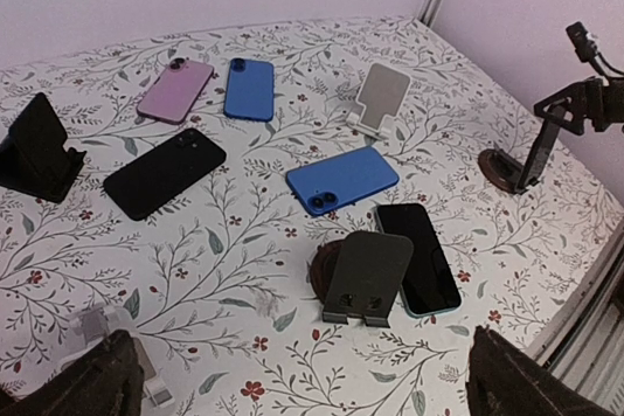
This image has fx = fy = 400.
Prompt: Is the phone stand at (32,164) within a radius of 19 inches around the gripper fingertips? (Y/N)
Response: Y.

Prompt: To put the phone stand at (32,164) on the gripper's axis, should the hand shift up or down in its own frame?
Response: Down.

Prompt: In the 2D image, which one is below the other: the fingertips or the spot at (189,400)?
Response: The spot at (189,400).

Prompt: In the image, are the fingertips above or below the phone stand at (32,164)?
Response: Below.

